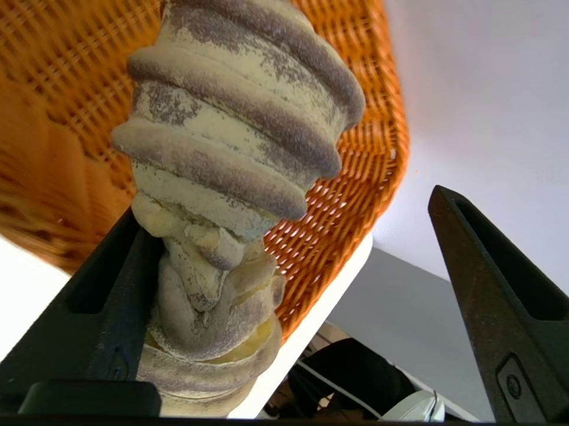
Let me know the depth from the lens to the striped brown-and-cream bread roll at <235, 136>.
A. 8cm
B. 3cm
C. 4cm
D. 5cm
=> A.
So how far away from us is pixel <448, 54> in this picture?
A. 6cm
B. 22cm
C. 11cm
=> B.
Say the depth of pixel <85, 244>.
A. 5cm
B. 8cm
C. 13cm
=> C.
